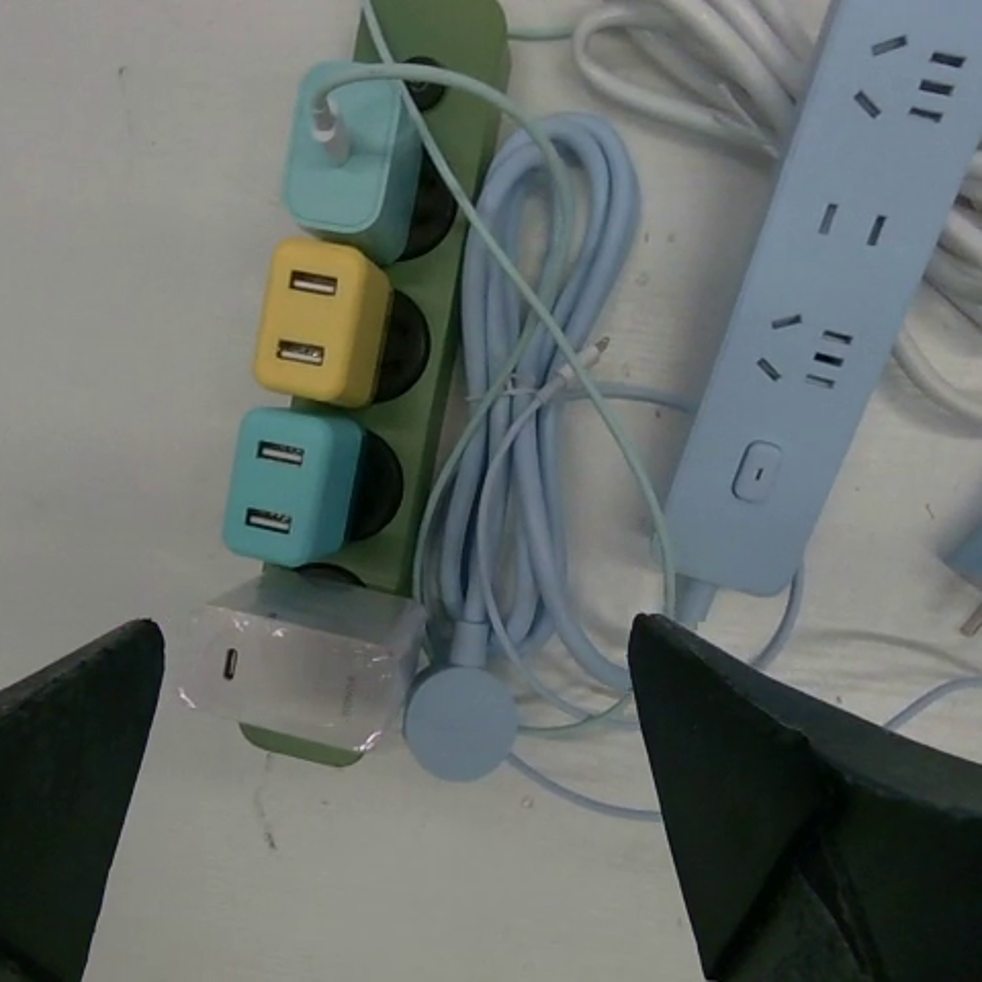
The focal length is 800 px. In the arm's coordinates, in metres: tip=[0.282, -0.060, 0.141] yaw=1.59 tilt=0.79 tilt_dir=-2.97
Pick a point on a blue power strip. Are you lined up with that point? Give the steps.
Blue power strip: pixel (911, 72)
Spot straight below the gripper: (462, 552)
Offset right in the image ≈ 0.116 m
Offset up in the image ≈ 0.128 m
Image right, in the arm's axes = (cos(yaw), sin(yaw)) = (cos(1.59), sin(1.59)) = (-0.019, 1.000)
Image up, in the arm's axes = (-sin(yaw), cos(yaw)) = (-1.000, -0.019)
Move = offset right × image right + offset up × image up = 0.116 × (-0.019, 1.000) + 0.128 × (-1.000, -0.019) = (-0.130, 0.114) m
Goal = tip + move = (0.282, -0.060) + (-0.130, 0.114) = (0.152, 0.054) m
Length of the move = √((-0.130)² + 0.114²) = 0.173 m
Lined up (within 0.02 m)? 0.173 ≥ 0.02, so no
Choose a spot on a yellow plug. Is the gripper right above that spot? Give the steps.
Yellow plug: pixel (330, 297)
Spot straight below the gripper: (462, 552)
Offset right in the image ≈ -0.028 m
Offset up in the image ≈ 0.072 m
Image right, in the arm's axes = (cos(yaw), sin(yaw)) = (cos(1.59), sin(1.59)) = (-0.019, 1.000)
Image up, in the arm's axes = (-sin(yaw), cos(yaw)) = (-1.000, -0.019)
Move = offset right × image right + offset up × image up = -0.028 × (-0.019, 1.000) + 0.072 × (-1.000, -0.019) = (-0.071, -0.029) m
Goal = tip + move = (0.282, -0.060) + (-0.071, -0.029) = (0.211, -0.089) m
Length of the move = √((-0.071)² + (-0.029)²) = 0.077 m
Lined up (within 0.02 m)? 0.077 ≥ 0.02, so no
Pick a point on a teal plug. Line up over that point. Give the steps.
Teal plug: pixel (356, 203)
Spot straight below the gripper: (462, 552)
Offset right in the image ≈ -0.021 m
Offset up in the image ≈ 0.096 m
Image right, in the arm's axes = (cos(yaw), sin(yaw)) = (cos(1.59), sin(1.59)) = (-0.019, 1.000)
Image up, in the arm's axes = (-sin(yaw), cos(yaw)) = (-1.000, -0.019)
Move = offset right × image right + offset up × image up = -0.021 × (-0.019, 1.000) + 0.096 × (-1.000, -0.019) = (-0.096, -0.023) m
Goal = tip + move = (0.282, -0.060) + (-0.096, -0.023) = (0.186, -0.083) m
Length of the move = √((-0.096)² + (-0.023)²) = 0.099 m
Lined up already (within 0.02 m)? 0.099 ≥ 0.02, so no
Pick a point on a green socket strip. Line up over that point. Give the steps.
Green socket strip: pixel (453, 31)
Spot straight below the gripper: (462, 552)
Offset right in the image ≈ -0.002 m
Offset up in the image ≈ 0.160 m
Image right, in the arm's axes = (cos(yaw), sin(yaw)) = (cos(1.59), sin(1.59)) = (-0.019, 1.000)
Image up, in the arm's axes = (-sin(yaw), cos(yaw)) = (-1.000, -0.019)
Move = offset right × image right + offset up × image up = -0.002 × (-0.019, 1.000) + 0.160 × (-1.000, -0.019) = (-0.160, -0.005) m
Goal = tip + move = (0.282, -0.060) + (-0.160, -0.005) = (0.122, -0.065) m
Length of the move = √((-0.160)² + (-0.005)²) = 0.160 m
Lined up already (within 0.02 m)? 0.160 ≥ 0.02, so no
